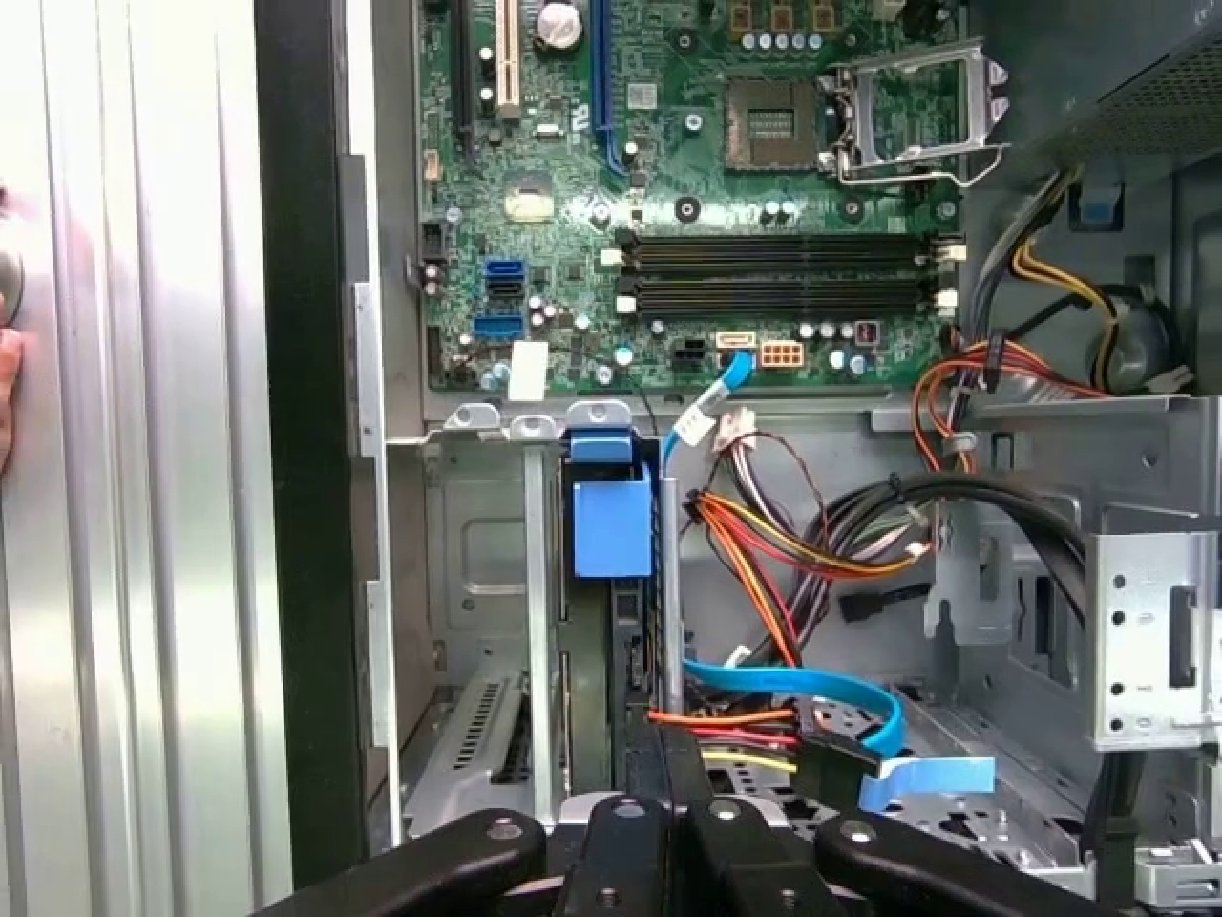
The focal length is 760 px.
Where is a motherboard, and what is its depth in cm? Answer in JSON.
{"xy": [638, 205], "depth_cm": 34.3}
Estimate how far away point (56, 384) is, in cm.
35.8
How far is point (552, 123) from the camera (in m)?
0.340
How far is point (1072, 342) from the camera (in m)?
0.360
